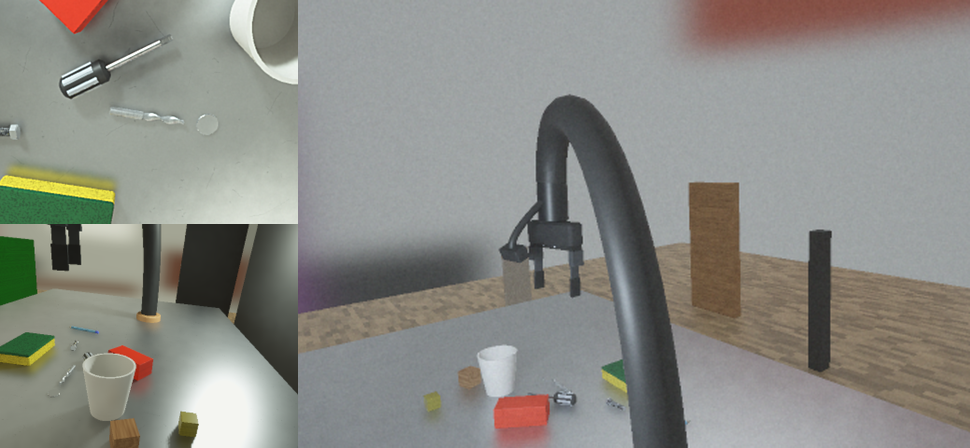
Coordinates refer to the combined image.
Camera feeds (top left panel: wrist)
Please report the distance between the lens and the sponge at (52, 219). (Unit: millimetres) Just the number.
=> 291
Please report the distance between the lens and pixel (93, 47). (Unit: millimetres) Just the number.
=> 274
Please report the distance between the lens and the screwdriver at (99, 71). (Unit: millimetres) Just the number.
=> 260
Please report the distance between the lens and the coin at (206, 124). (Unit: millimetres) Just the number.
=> 295
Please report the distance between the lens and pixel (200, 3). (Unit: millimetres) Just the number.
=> 268
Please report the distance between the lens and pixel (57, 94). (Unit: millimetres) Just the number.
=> 284
